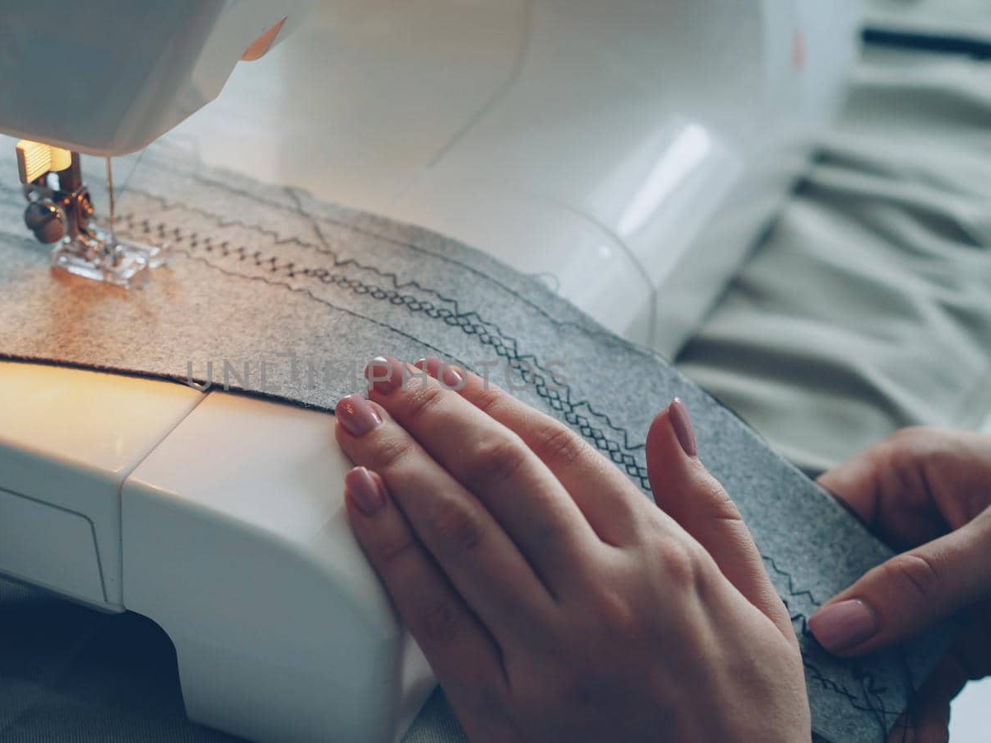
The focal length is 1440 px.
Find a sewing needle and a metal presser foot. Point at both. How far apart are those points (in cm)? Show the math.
Sewing needle: at (111, 202), depth: about 33.2 cm
Metal presser foot: at (74, 219), depth: about 32.9 cm
Gap across the image: about 0.9 cm
Depth gap = 33.2 - 32.9 = 0.3 cm
Distance = sqrt(gap across the image^2 + depth gap^2) = sqrt(0.9^2 + 0.3^2) = 0.9 cm
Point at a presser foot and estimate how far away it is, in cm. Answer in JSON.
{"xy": [106, 258], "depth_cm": 33.5}
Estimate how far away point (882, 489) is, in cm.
35.9
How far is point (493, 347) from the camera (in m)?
0.329
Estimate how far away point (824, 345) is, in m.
0.421
